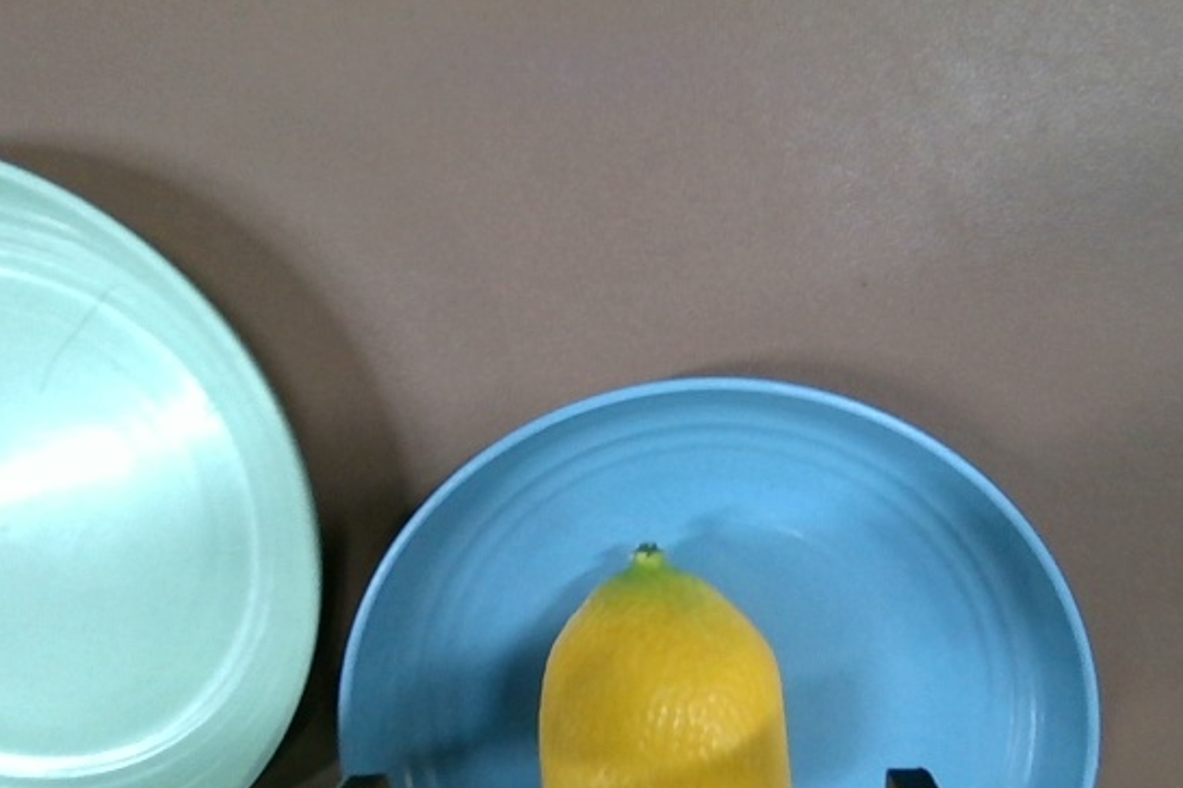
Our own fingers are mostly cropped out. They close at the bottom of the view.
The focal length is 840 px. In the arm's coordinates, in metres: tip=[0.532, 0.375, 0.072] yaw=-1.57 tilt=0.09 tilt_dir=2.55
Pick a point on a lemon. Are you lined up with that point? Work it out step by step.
Lemon: pixel (659, 724)
Spot straight below the gripper: (646, 754)
Offset right in the picture ≈ 0.002 m
Offset up in the picture ≈ 0.005 m
Picture right, in the arm's axes = (cos(yaw), sin(yaw)) = (cos(-1.57), sin(-1.57)) = (0.001, -1.000)
Picture up, in the arm's axes = (-sin(yaw), cos(yaw)) = (1.000, 0.001)
Move = offset right * picture right + offset up * picture up = 0.002 * (0.001, -1.000) + 0.005 * (1.000, 0.001) = (0.005, -0.002) m
Target = tip + move = (0.532, 0.375) + (0.005, -0.002) = (0.537, 0.373) m
Length of the move = sqrt(0.005^2 + (-0.002)^2) = 0.005 m
Lined up (within 0.02 m)? 0.005 < 0.02, so yes
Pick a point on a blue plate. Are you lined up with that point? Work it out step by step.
Blue plate: pixel (911, 602)
Spot straight below the gripper: (646, 754)
Offset right in the picture ≈ 0.064 m
Offset up in the picture ≈ 0.015 m
Picture right, in the arm's axes = (cos(yaw), sin(yaw)) = (cos(-1.57), sin(-1.57)) = (0.001, -1.000)
Picture up, in the arm's axes = (-sin(yaw), cos(yaw)) = (1.000, 0.001)
Move = offset right * picture right + offset up * picture up = 0.064 * (0.001, -1.000) + 0.015 * (1.000, 0.001) = (0.015, -0.064) m
Target = tip + move = (0.532, 0.375) + (0.015, -0.064) = (0.547, 0.311) m
Length of the move = sqrt(0.015^2 + (-0.064)^2) = 0.066 m
Lined up (within 0.02 m)? 0.066 >= 0.02, so no
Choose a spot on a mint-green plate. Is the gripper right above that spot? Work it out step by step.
Mint-green plate: pixel (159, 550)
Spot straight below the gripper: (646, 754)
Offset right in the picture ≈ -0.136 m
Offset up in the picture ≈ 0.030 m
Picture right, in the arm's axes = (cos(yaw), sin(yaw)) = (cos(-1.57), sin(-1.57)) = (0.001, -1.000)
Picture up, in the arm's axes = (-sin(yaw), cos(yaw)) = (1.000, 0.001)
Move = offset right * picture right + offset up * picture up = -0.136 * (0.001, -1.000) + 0.030 * (1.000, 0.001) = (0.030, 0.136) m
Target = tip + move = (0.532, 0.375) + (0.030, 0.136) = (0.562, 0.511) m
Length of the move = sqrt(0.030^2 + 0.136^2) = 0.139 m
Lined up (within 0.02 m)? 0.139 >= 0.02, so no
